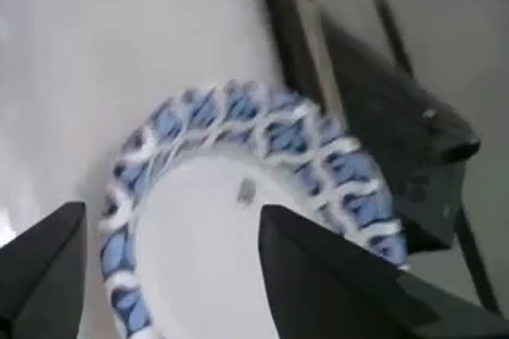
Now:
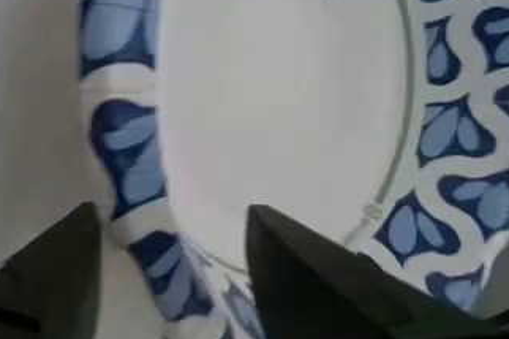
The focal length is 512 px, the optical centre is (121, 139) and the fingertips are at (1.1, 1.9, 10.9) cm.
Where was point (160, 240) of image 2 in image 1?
out of view
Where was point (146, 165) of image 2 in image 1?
[136, 315]
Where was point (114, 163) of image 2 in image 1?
[123, 314]
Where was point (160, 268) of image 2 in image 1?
out of view
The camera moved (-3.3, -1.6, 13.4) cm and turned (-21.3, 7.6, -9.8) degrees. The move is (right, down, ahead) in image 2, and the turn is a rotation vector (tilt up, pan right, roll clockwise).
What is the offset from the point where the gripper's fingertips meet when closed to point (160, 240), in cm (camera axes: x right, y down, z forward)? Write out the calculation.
Match in image 1: out of view, so can't triangulate
Depth ≈ 9.8 cm
Right of the camera = (x - centre x) · depth / focal length = (160 - 121) · 9.8 / 512 = 0.7 cm
Down from the camera = (y - centre y) · depth / focal length = (240 - 139) · 9.8 / 512 = 1.9 cm
Offset = (right, down, depth) - fingertips = (0.7, 1.9, 9.8) - (1.1, 1.9, 10.9) = (-0.4, 0.0, -1.1) cm
Between the fingers? yes
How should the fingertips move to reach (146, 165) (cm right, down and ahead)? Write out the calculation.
Match in image 1: (136, 315)
Lens distortion: small
Without the rotation = (136, 315) rotated by (21.3, -7.6, 9.8) degrees = (56, 114)
Disparity in x = 56 - 146 = -90 px
Pixels from centre = 56 - 121 = -65 px
Depth = (focal length · move right - pixels from centre · move ahead) / disparity = (512 · (-3.3) - (-65) · 13.4) / (-90) = (-1689.6 - (-871)) / (-90) = -818.6 / (-90) = 9.1 cm
Right of the camera = (x - centre x) · depth / focal length = (146 - 121) · 9.1 / 512 = 0.4 cm
Down from the camera = (y - centre y) · depth / focal length = (165 - 139) · 9.1 / 512 = 0.5 cm
Offset = (right, down, depth) - fingertips = (0.4, 0.5, 9.1) - (1.1, 1.9, 10.9) = (-0.7, -1.4, -1.8) cm
Between the fingers? no
